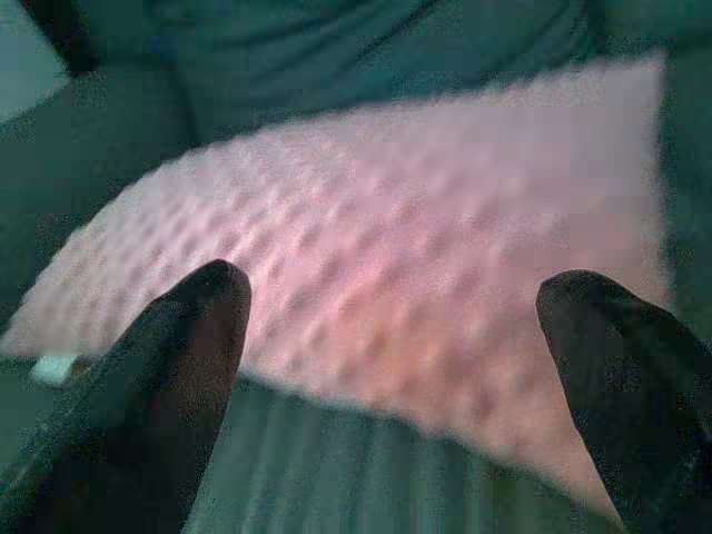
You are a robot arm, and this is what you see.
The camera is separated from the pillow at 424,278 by 16 centimetres.
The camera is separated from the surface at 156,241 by 26 centimetres.
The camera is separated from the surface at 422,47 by 46 centimetres.
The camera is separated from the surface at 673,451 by 6 centimetres.
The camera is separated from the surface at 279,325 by 20 centimetres.
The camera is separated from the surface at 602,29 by 45 centimetres.
